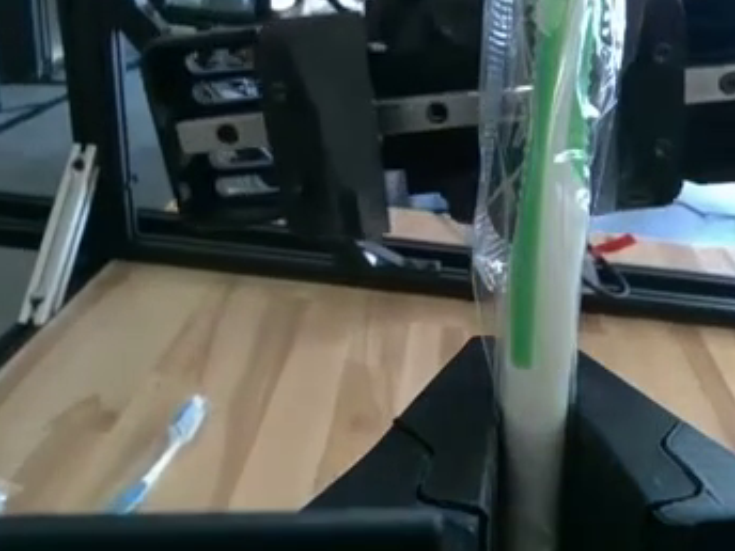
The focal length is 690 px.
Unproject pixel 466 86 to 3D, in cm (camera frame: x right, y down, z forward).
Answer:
(2.8, -5.3, 19.3)

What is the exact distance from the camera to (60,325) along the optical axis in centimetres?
56.7

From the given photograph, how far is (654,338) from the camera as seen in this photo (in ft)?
1.932

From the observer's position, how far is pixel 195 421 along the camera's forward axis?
1.548 ft

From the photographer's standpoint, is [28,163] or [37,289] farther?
[28,163]

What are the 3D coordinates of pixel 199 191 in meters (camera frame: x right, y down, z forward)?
(-0.049, -0.025, 0.217)

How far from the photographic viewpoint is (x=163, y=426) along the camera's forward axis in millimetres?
473

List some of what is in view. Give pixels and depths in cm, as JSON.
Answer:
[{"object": "green-and-white toothbrush", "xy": [537, 152], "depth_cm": 7.4}]

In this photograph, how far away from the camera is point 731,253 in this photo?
736 mm

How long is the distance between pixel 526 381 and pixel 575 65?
0.035 m

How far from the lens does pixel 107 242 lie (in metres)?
0.647

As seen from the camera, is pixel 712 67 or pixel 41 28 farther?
pixel 41 28

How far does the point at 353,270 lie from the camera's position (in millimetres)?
639

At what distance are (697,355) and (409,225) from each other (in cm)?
32.0

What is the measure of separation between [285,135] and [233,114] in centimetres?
2.9

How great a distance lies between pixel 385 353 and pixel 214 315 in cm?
14.6

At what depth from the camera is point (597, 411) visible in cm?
7.6

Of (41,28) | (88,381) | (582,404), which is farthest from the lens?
(41,28)
